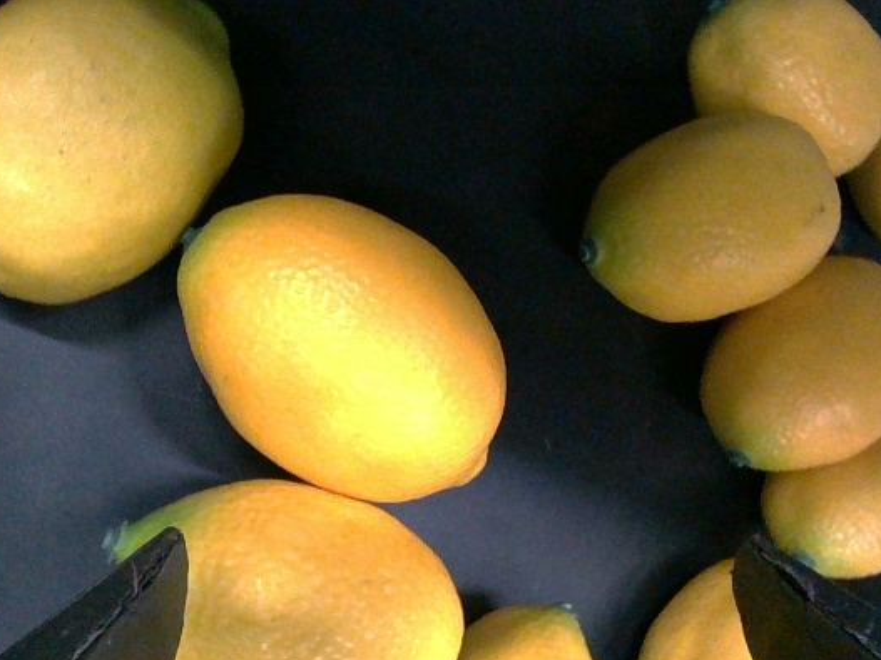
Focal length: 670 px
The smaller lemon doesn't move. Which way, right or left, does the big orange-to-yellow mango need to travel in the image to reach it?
right
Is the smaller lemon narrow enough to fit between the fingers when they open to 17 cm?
Yes.
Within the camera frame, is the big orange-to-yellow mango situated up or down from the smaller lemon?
down
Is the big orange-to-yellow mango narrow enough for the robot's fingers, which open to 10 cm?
Yes.
